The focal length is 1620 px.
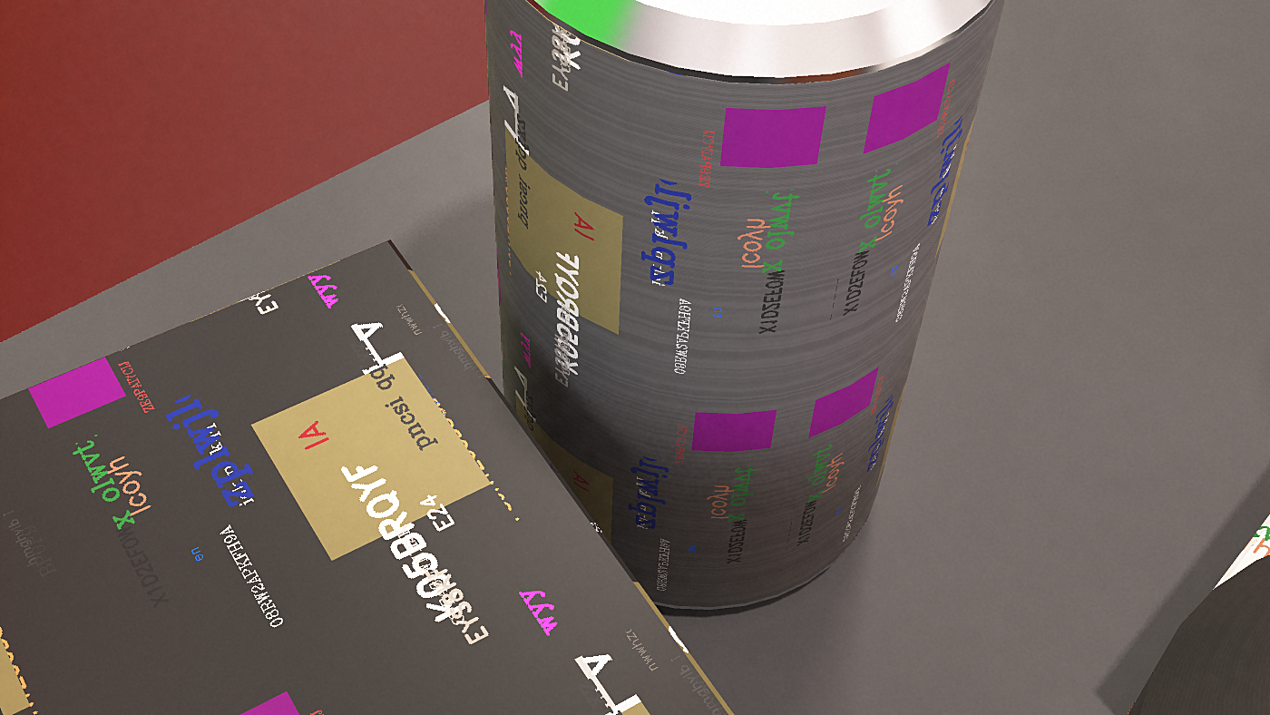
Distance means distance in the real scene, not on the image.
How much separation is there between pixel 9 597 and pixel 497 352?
13.4cm

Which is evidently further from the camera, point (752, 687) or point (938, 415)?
point (938, 415)

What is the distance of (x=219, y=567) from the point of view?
18.5 centimetres

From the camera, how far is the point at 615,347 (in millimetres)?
220

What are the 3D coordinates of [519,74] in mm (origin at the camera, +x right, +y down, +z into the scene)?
(-14, -34, 197)

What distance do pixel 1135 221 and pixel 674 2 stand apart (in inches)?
7.16

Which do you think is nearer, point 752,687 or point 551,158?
point 551,158

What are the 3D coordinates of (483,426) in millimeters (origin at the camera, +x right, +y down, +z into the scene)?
(-19, 8, 198)

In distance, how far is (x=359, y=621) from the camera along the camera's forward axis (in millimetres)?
181

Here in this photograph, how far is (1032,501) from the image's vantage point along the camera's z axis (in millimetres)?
287

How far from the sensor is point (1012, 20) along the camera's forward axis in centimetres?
37.2

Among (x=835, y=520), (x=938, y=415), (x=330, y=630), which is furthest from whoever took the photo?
(x=938, y=415)

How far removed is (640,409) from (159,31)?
1.200 m

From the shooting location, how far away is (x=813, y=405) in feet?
0.748

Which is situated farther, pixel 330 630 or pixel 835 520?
pixel 835 520

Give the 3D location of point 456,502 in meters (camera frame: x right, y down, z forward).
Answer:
(-0.021, 0.017, 0.191)

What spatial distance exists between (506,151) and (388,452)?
4.4 cm

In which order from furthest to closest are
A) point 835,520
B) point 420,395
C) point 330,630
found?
1. point 835,520
2. point 420,395
3. point 330,630

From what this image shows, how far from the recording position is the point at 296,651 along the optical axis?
178mm

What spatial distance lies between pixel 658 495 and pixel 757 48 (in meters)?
0.085

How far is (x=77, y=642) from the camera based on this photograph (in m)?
0.178

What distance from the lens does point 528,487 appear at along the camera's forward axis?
193 millimetres

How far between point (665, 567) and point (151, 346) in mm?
91
